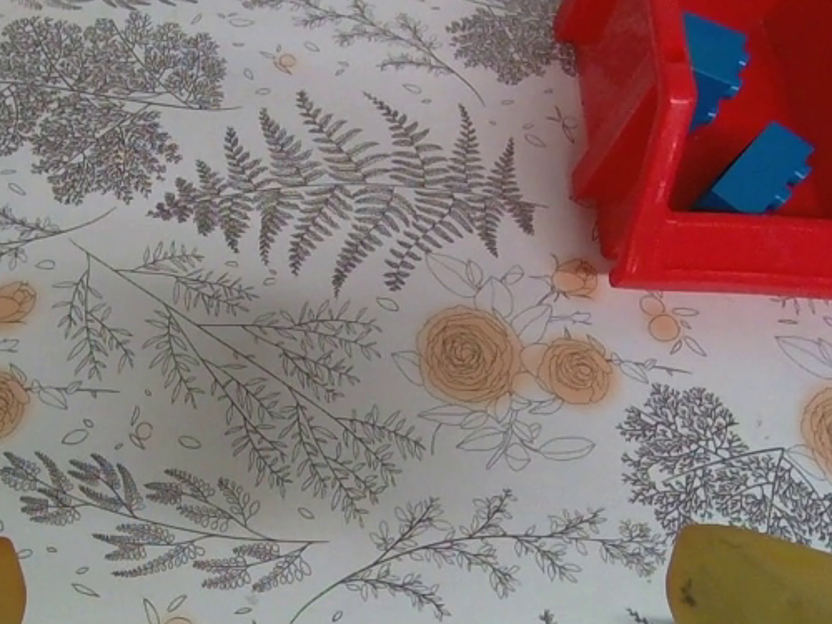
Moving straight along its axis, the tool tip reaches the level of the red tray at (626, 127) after 0.166 m.
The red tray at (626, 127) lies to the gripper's right.
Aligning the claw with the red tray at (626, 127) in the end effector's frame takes 0.102 m to the right and 0.036 m up.
